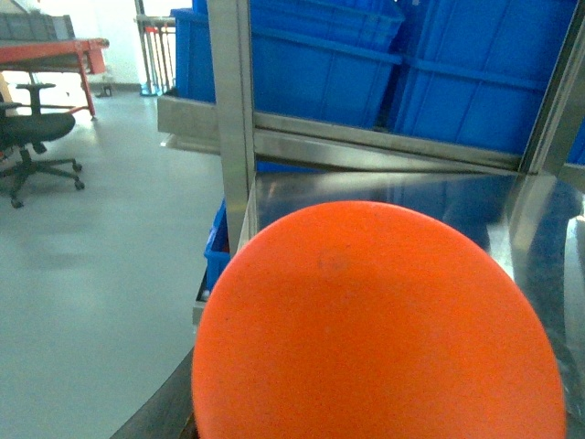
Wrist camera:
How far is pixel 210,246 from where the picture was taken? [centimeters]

100.1 centimeters

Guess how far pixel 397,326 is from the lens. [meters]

0.065 meters

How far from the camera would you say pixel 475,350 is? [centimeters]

6.3 centimeters

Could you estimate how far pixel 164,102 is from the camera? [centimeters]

70.5 centimeters

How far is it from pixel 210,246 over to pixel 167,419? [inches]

37.8 inches

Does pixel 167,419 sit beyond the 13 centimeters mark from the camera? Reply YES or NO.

NO

